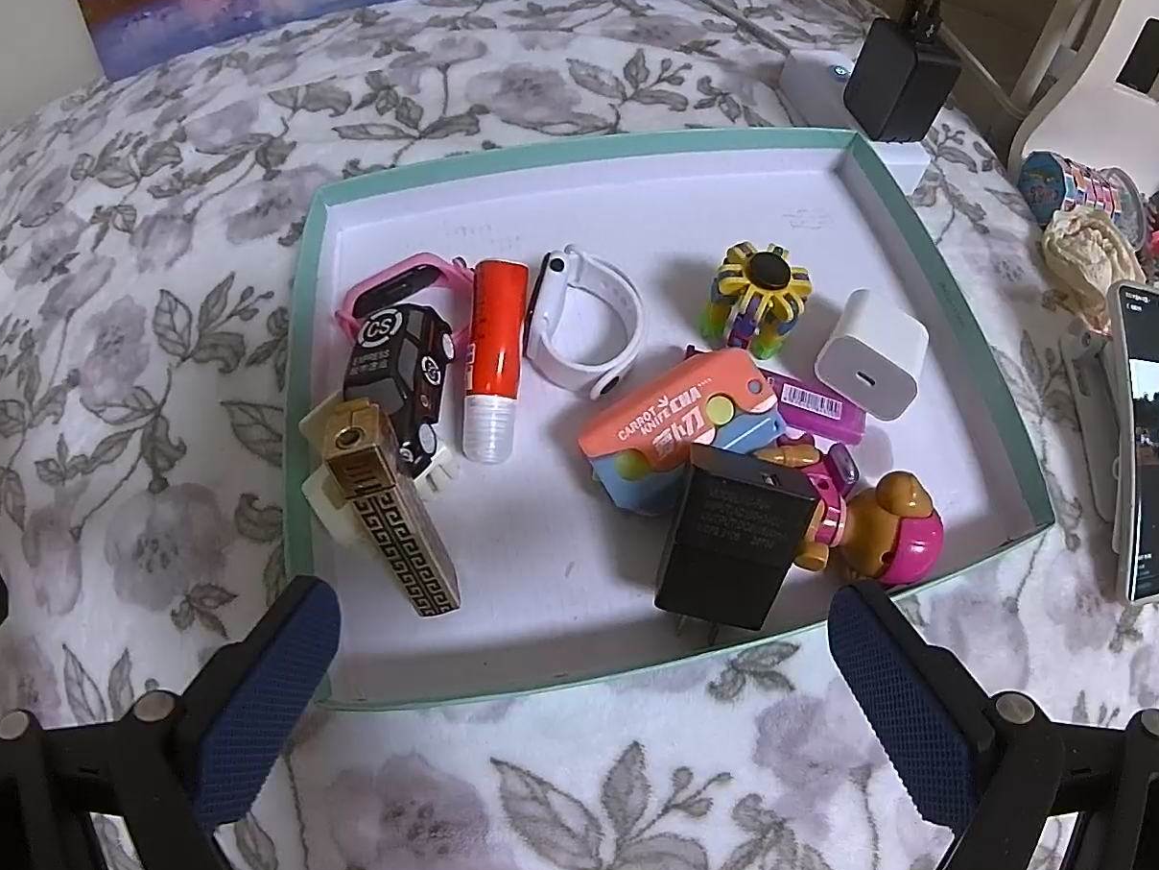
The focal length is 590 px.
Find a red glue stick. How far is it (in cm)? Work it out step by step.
Pixel: (501, 283)
Endpoints: (486, 463), (502, 260)
Apparent size = √((502 − 486)² + (463 − 260)²) = 204 px
True size ≈ 7.7 cm
Distance from the camera = focal length × true size ÷ apparent size = 590 × 7.7 ÷ 204 = 22.3 cm
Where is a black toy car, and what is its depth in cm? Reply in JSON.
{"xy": [400, 357], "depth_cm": 19.0}
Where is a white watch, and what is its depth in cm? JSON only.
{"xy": [565, 270], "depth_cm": 22.6}
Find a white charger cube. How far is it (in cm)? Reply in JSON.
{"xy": [874, 352], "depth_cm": 20.8}
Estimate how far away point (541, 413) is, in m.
0.24
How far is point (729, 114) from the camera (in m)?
0.33
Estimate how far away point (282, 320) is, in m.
0.26
